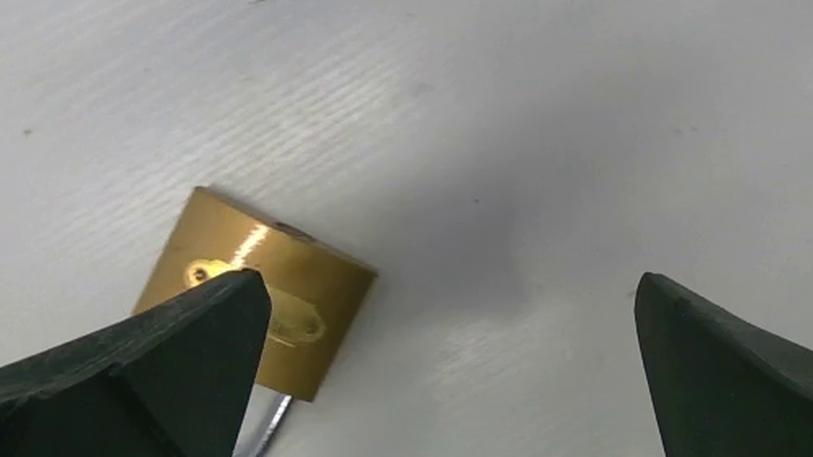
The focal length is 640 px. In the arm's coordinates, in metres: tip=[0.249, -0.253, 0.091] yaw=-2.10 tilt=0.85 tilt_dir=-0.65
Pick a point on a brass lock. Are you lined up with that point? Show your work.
Brass lock: at (316, 286)
Where the gripper would land if lowered straight down: (430, 246)
Error right in the image ≈ -0.039 m
Error up in the image ≈ -0.011 m
Image right, in the arm's axes = (cos(yaw), sin(yaw)) = (cos(-2.10), sin(-2.10)) = (-0.505, -0.863)
Image up, in the arm's axes = (-sin(yaw), cos(yaw)) = (0.863, -0.505)
Move = error right × image right + error up × image up = -0.039 × (-0.505, -0.863) + (-0.011) × (0.863, -0.505) = (0.010, 0.039) m
New position = tip + move = (0.249, -0.253) + (0.010, 0.039) = (0.259, -0.214) m
Length of the move = √(0.010² + 0.039²) = 0.040 m
Lined up (within 0.02 m)? 0.040 ≥ 0.02, so no
